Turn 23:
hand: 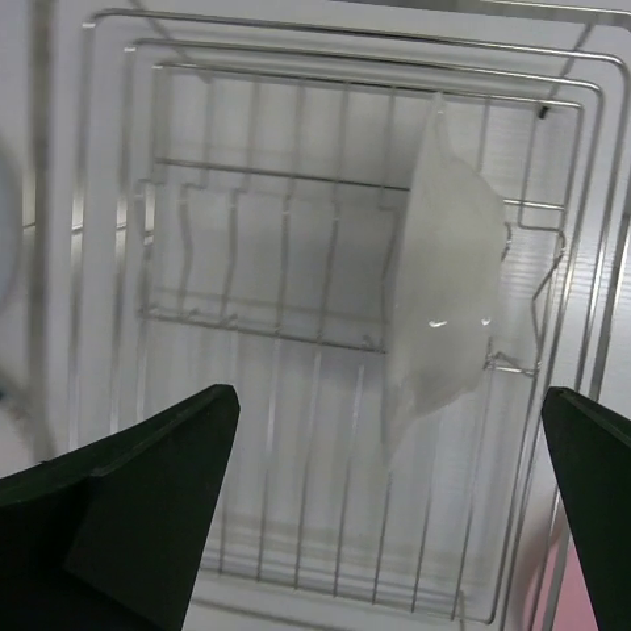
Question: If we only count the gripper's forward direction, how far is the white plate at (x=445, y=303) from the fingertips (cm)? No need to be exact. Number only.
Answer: 6

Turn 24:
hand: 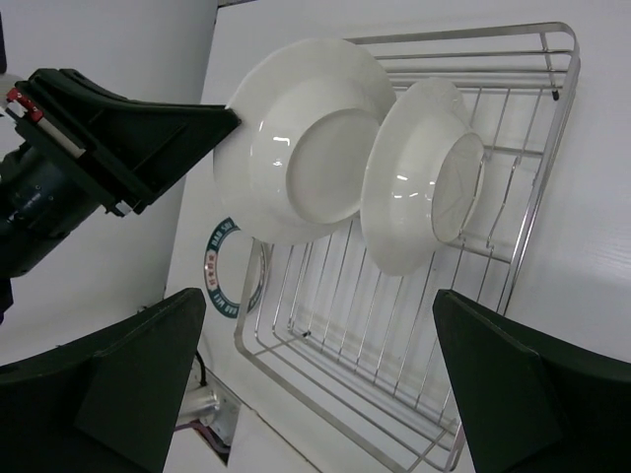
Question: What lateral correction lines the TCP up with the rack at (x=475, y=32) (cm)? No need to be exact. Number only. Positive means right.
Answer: 14

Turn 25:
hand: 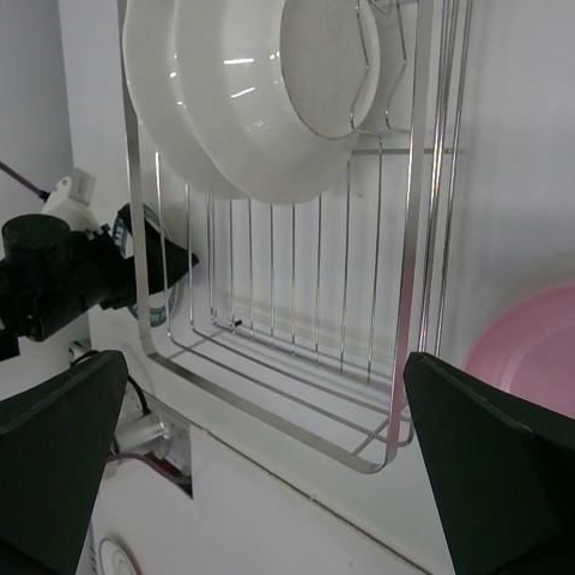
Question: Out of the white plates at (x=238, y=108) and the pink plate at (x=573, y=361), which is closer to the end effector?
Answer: white plates

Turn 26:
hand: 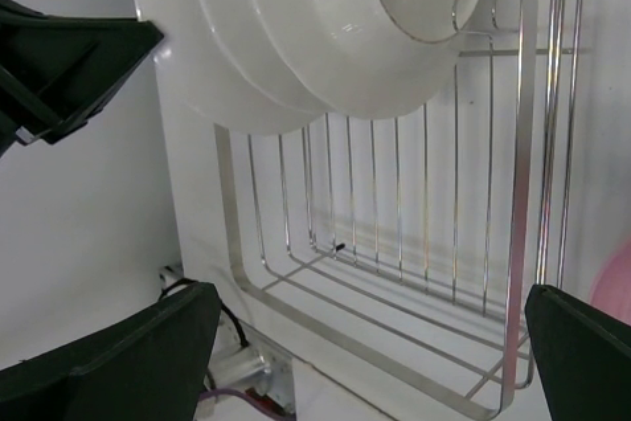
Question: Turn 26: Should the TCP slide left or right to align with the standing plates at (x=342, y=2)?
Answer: left

